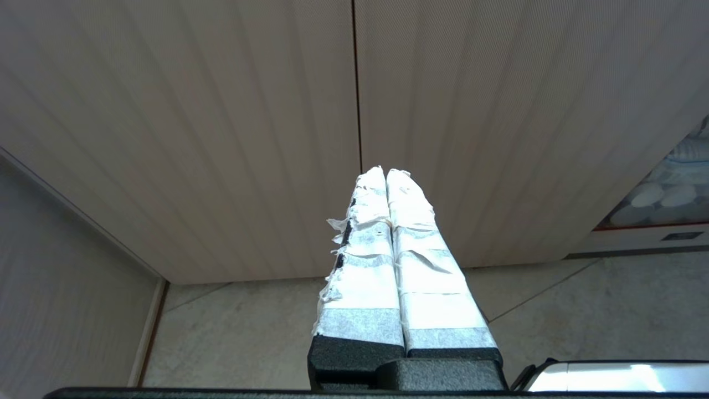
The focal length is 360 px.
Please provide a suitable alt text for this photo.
A gripper with fingers wrapped in white tape points toward beige ribbed panels.
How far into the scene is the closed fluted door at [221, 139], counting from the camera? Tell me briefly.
It's roughly 421 mm from the lens.
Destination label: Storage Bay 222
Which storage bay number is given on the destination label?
Storage Bay 222
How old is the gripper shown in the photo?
The photo cannot tell.
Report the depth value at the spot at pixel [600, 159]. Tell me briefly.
494 mm or so.
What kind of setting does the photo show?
It shows an indoor space with a pale tiled floor in front of ribbed panels.
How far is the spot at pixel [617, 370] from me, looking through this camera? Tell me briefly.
471 mm.
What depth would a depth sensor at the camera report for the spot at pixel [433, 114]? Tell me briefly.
I'd estimate 405 mm.
